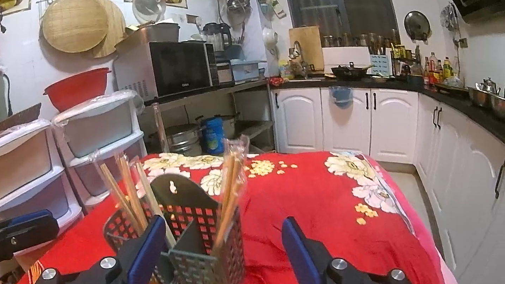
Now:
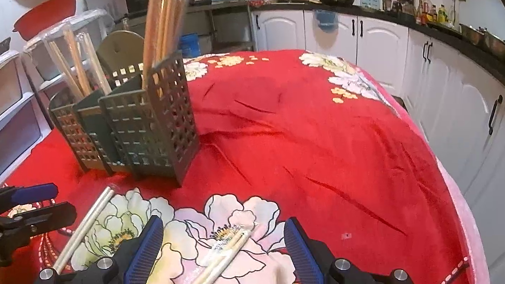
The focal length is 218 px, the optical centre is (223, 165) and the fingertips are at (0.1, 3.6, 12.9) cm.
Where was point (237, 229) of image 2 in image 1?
out of view
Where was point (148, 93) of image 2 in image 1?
[219, 261]
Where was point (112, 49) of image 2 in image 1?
[167, 187]
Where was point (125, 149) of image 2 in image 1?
out of view
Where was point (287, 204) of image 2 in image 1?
out of view
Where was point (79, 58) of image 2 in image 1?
[133, 187]
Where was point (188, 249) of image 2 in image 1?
out of view
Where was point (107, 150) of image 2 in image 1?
[165, 277]
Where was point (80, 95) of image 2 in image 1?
[136, 223]
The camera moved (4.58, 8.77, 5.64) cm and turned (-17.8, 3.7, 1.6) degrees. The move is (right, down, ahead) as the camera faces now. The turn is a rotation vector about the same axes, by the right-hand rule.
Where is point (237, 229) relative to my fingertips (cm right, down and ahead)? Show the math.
Match in image 1: out of view, so can't triangulate
Depth by eye ≈ 17.4 cm
Right of the camera = (x - centre x) * depth / focal length = (237 - 223) * 17.4 / 218 = 1.1 cm
Down from the camera = (y - centre y) * depth / focal length = (229 - 165) * 17.4 / 218 = 5.1 cm
From the fingertips = (right, down, depth) - fingertips = (1.1, 5.1, 17.4) - (0.1, 3.6, 12.9) = (1.0, 1.5, 4.5) cm
If I closed now, would that point be between the fingertips? no
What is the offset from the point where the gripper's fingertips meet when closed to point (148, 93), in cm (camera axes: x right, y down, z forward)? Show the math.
Match in image 1: (219, 261)
Lens distortion: too large to triangulate
Depth by eye ≈ 16.1 cm
Right of the camera ≈ -6.0 cm
Down from the camera ≈ -5.8 cm
From the fingertips = (right, down, depth) - fingertips = (-6.0, -5.8, 16.1) - (0.1, 3.6, 12.9) = (-6.1, -9.4, 3.2) cm
If I closed now, would that point be between the fingertips? no
